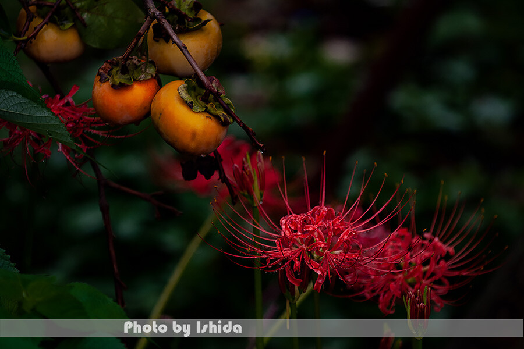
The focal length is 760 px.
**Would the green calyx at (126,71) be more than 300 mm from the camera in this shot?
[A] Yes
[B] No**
A

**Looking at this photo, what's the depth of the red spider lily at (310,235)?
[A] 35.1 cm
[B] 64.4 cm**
B

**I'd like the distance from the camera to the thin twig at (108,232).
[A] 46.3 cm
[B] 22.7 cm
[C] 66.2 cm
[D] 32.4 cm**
C

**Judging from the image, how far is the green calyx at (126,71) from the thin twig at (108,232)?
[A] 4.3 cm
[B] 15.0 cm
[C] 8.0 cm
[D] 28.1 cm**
B

